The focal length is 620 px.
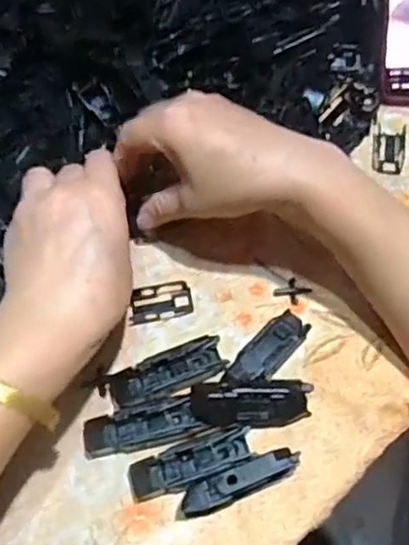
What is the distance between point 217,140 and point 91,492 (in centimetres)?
20.4

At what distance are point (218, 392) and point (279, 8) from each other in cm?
29.2

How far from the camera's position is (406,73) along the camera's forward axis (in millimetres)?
445

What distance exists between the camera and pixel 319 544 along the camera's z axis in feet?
3.090

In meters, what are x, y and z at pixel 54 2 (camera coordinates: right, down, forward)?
(-0.101, -0.183, 0.428)

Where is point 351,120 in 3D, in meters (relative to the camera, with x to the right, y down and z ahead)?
(0.105, -0.109, 0.434)

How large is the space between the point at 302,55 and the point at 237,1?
2.59 inches

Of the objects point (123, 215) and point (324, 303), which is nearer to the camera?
point (123, 215)

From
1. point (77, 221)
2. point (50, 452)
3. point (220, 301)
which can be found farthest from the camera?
point (220, 301)

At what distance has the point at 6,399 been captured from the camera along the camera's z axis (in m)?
0.280

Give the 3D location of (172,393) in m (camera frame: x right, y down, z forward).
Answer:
(-0.018, 0.070, 0.357)

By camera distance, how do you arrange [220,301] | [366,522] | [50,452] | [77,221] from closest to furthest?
[77,221] < [50,452] < [220,301] < [366,522]

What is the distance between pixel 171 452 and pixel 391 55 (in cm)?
31.6

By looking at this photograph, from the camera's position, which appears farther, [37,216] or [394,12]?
[394,12]

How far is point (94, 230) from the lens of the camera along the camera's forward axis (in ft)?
1.054

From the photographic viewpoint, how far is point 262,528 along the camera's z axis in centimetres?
32.5

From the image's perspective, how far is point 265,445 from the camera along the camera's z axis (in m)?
0.345

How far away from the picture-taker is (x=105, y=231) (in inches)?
12.76

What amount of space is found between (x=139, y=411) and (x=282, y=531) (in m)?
0.100

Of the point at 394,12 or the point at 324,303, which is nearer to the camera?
the point at 324,303

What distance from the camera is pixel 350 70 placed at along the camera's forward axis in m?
0.462

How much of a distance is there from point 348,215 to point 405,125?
14.8 centimetres

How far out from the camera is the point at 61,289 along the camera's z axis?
0.309 metres
